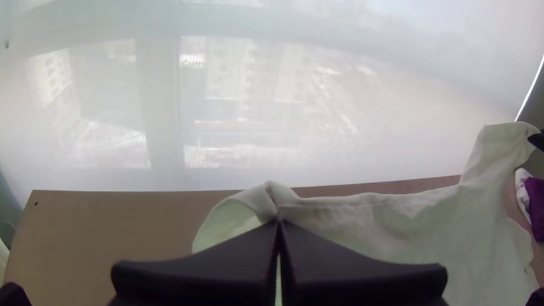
I'd like the distance from the camera to the spot at pixel x=290, y=234.
around 82 mm
How far does the camera sit from the spot at pixel x=104, y=80?
around 377 mm
Looking at this photo, what's the depth of the spot at pixel x=409, y=138?
around 639 mm
Is the spot at pixel x=275, y=165 or is the spot at pixel x=185, y=105 the farther one from the camera?
the spot at pixel x=275, y=165
How far is the spot at pixel x=104, y=80 away from the spot at pixel x=303, y=89?
around 407 mm
What distance is there between the spot at pixel x=180, y=145 and the spot at pixel x=409, y=138?
around 619 mm
the camera and the spot at pixel x=303, y=89 more than 280 mm apart? (Y/N)
Y
Quick one: depth of the spot at pixel x=180, y=145?
around 514 mm
